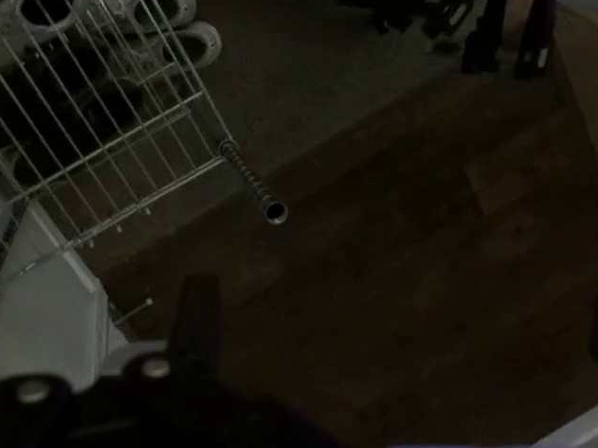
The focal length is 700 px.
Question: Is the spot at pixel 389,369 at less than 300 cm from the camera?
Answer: Yes.

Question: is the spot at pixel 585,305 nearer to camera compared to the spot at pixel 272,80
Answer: No.

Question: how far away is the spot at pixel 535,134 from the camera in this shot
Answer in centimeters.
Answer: 179 cm.

